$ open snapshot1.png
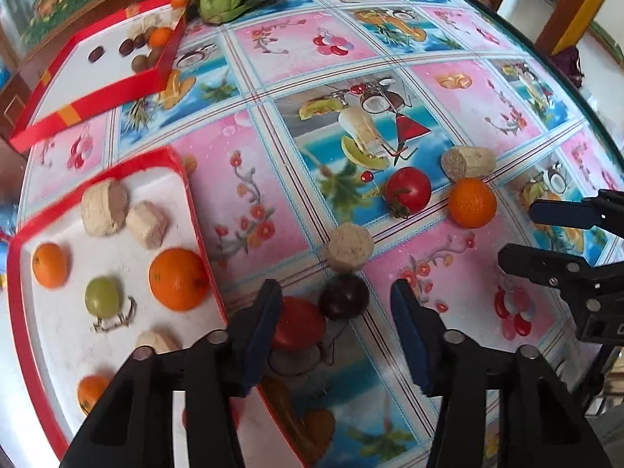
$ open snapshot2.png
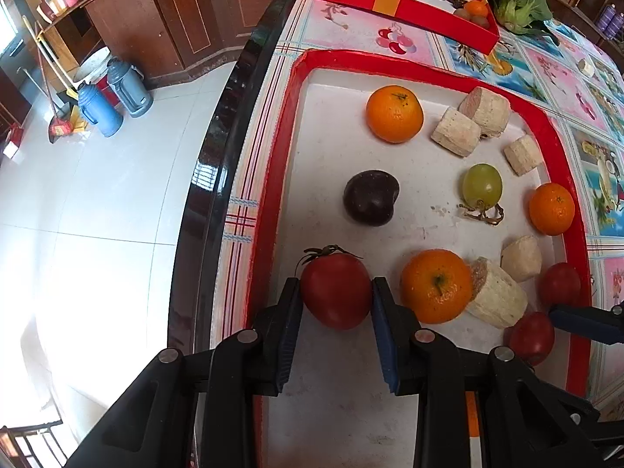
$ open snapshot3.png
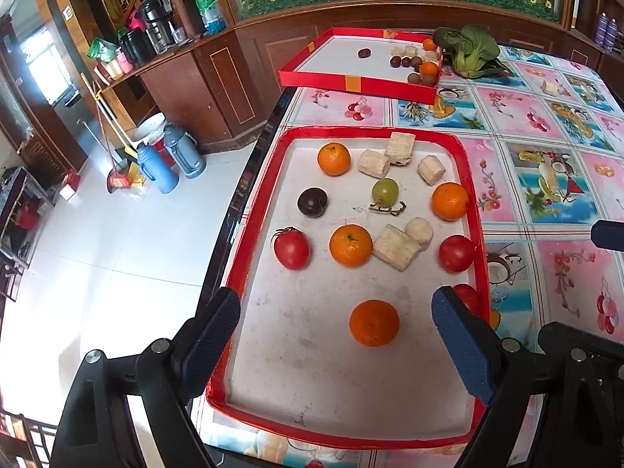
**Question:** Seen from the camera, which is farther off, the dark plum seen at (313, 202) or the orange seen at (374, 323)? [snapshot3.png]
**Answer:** The dark plum.

